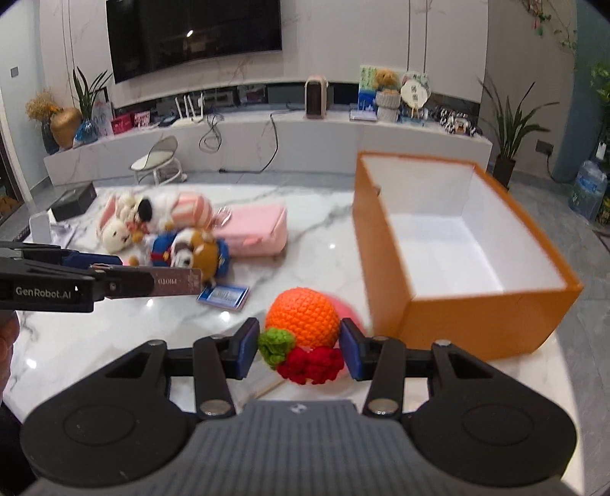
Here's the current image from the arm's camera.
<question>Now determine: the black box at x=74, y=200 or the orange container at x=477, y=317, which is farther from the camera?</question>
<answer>black box</answer>
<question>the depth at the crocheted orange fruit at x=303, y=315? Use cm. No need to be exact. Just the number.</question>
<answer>13</answer>
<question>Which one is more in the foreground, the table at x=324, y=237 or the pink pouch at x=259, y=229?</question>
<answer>pink pouch</answer>
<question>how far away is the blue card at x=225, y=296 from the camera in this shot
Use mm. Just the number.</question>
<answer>357</answer>
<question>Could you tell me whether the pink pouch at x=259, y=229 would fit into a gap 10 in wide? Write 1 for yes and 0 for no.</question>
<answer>1</answer>
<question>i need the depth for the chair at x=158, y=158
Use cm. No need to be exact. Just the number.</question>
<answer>141</answer>
